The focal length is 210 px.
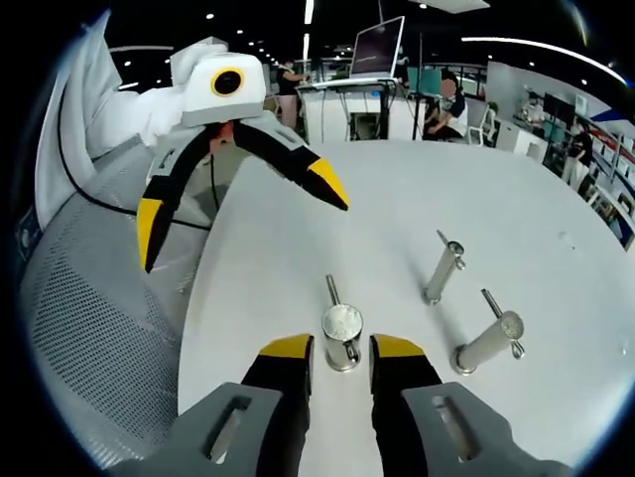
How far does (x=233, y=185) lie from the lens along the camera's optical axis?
1.169 ft

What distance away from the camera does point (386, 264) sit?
7.87 inches

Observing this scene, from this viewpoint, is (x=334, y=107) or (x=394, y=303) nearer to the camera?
(x=394, y=303)

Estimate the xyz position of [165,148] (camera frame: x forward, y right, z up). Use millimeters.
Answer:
(119, -133, 77)

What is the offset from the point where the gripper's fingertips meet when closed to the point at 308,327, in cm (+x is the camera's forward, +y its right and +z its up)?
(3.2, -2.1, -0.5)

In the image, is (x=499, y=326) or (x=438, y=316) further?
(x=438, y=316)

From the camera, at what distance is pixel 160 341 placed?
6.14 inches

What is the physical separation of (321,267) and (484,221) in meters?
0.239

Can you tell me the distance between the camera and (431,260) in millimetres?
199

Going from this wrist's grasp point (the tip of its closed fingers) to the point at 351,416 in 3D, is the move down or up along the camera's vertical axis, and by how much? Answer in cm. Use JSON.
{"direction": "down", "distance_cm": 5.2}

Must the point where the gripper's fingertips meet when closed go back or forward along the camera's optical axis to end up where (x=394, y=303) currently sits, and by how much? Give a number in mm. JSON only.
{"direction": "forward", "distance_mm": 43}

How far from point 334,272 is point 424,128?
2.165 m

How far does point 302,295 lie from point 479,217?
26.5 centimetres

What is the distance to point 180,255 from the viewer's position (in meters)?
0.218

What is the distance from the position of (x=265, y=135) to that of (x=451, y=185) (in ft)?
1.024

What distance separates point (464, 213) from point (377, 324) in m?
0.215

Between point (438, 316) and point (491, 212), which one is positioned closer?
point (438, 316)

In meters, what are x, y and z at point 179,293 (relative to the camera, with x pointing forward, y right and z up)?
(0.203, -0.182, -0.061)

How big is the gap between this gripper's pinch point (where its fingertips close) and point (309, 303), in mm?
54

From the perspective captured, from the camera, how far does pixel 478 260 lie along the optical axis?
0.193 meters

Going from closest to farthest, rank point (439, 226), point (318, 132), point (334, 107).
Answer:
point (439, 226), point (334, 107), point (318, 132)

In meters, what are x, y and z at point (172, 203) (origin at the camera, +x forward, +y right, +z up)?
(0.116, -0.111, 0.028)

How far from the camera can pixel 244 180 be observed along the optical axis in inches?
14.41

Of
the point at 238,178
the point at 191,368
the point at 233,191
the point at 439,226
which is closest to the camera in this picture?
the point at 191,368

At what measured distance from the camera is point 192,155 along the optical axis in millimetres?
136

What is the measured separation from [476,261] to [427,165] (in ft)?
0.857

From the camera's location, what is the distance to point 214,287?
18.9 centimetres
